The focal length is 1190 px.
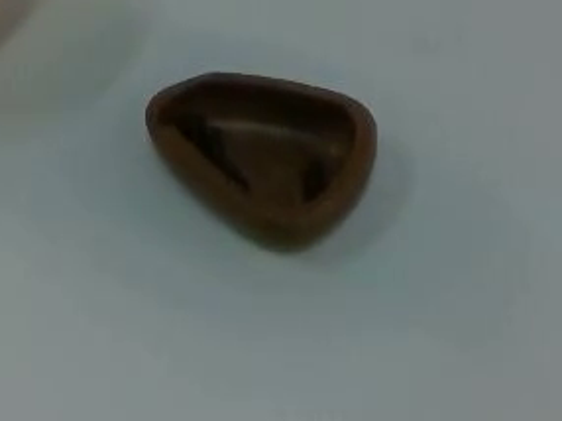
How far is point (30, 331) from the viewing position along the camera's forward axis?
0.438 m

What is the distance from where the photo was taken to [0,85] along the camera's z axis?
0.515 metres

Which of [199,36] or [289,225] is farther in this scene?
[199,36]

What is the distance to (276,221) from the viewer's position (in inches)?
17.86

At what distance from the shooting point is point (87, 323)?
44.2cm

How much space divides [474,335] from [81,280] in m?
0.149

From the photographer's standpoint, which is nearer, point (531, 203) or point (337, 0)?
point (531, 203)

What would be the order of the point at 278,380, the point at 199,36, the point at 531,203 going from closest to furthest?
the point at 278,380, the point at 531,203, the point at 199,36

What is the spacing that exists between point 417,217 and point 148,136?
117 mm

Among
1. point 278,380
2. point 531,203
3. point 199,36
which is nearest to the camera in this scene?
point 278,380

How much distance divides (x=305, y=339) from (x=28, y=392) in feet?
0.339

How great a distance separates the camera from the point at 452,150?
19.91 inches

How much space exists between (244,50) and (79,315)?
156 mm

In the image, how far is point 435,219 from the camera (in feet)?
1.583

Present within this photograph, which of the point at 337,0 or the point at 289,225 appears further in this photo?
the point at 337,0

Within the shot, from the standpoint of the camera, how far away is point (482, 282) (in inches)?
18.29

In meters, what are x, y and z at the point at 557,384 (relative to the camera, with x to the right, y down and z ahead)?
(0.098, 0.063, 0.438)

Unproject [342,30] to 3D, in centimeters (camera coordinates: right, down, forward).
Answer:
(2.8, -8.1, 54.7)

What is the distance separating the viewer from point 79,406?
0.420 m

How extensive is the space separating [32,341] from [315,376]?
0.345 ft

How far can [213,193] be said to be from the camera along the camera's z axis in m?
0.466

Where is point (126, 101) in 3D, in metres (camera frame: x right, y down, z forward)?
(-0.066, -0.047, 0.514)
